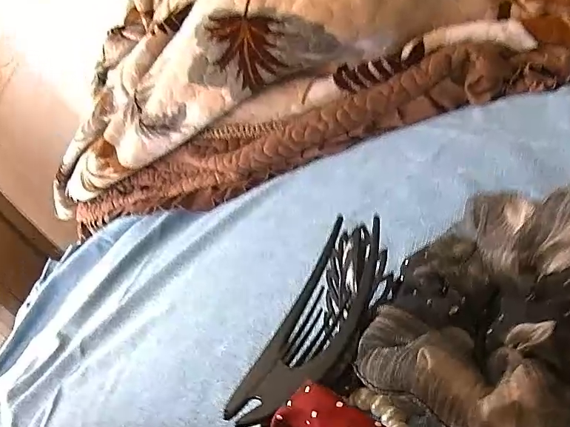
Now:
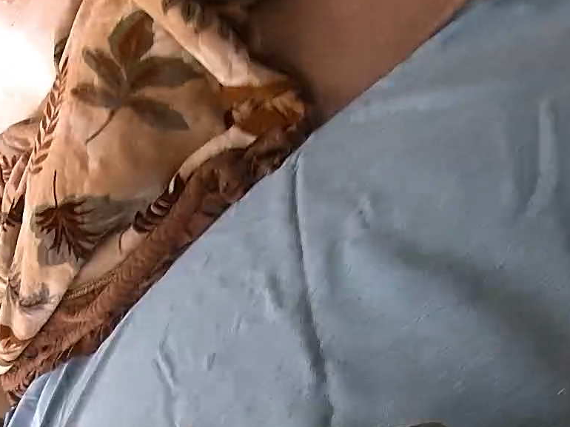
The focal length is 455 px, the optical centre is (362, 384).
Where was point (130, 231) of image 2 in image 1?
[327, 82]
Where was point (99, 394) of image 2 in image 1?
[208, 263]
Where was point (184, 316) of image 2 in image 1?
[392, 209]
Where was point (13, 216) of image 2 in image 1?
[171, 23]
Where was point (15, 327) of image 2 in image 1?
[121, 149]
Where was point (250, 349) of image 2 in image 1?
hidden
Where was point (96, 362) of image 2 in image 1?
[209, 224]
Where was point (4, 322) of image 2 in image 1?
[111, 139]
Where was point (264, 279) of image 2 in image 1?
hidden
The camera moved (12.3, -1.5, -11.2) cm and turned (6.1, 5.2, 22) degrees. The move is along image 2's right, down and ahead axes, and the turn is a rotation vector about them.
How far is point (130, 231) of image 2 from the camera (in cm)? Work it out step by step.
Same point in image 1: (327, 82)
Lens distortion: too large to triangulate
Estimated depth ≈ 47.1 cm
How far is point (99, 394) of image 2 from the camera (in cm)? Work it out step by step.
Same point in image 1: (208, 263)
Lens distortion: too large to triangulate
Estimated depth ≈ 47.7 cm
